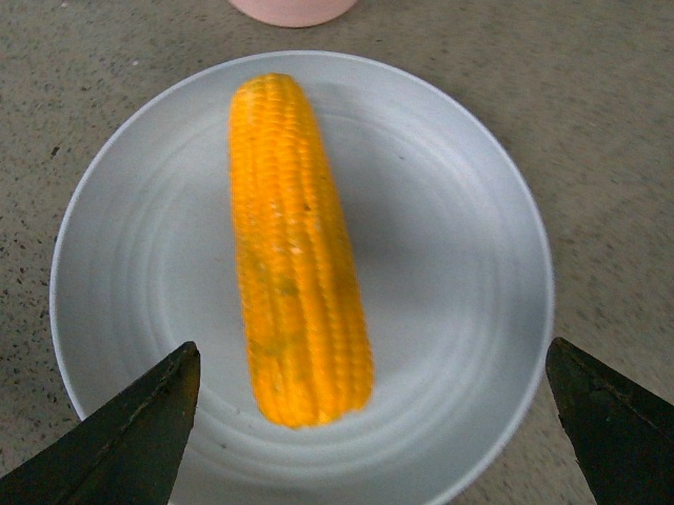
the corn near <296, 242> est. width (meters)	0.048
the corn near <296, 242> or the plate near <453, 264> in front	corn
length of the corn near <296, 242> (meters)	0.148
